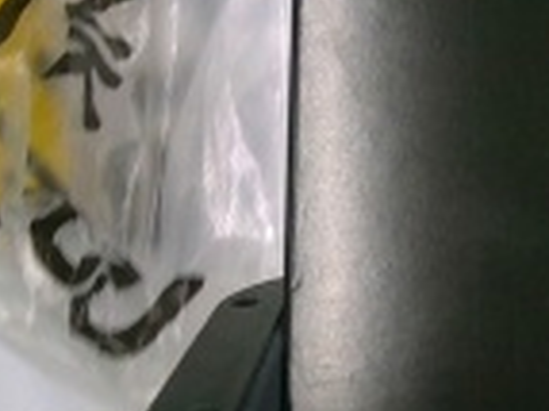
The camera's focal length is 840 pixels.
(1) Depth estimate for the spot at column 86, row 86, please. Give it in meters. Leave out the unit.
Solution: 0.229
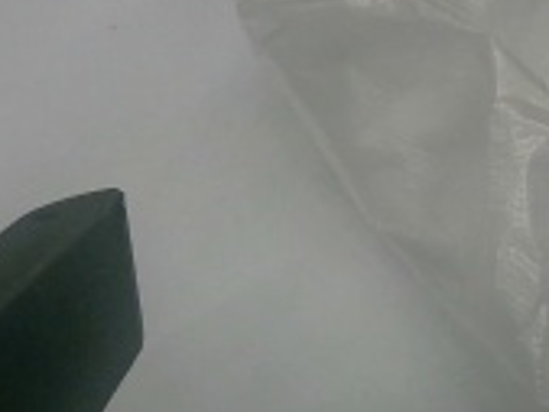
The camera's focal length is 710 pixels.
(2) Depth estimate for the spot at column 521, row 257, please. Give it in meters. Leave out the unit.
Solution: 0.111
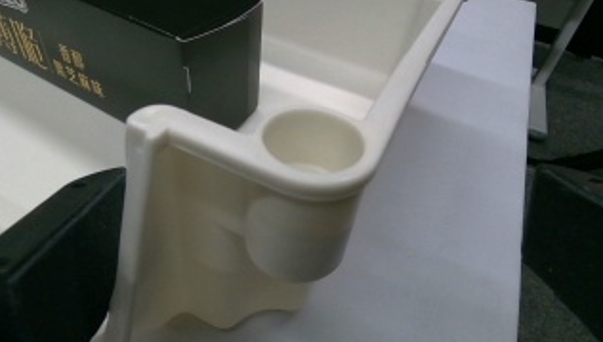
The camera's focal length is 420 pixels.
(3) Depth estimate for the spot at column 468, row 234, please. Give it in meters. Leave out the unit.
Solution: 0.169
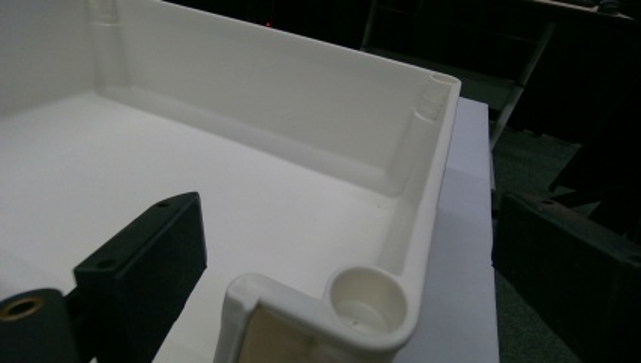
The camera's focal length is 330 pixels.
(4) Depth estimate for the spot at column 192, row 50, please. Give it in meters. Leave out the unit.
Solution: 0.263
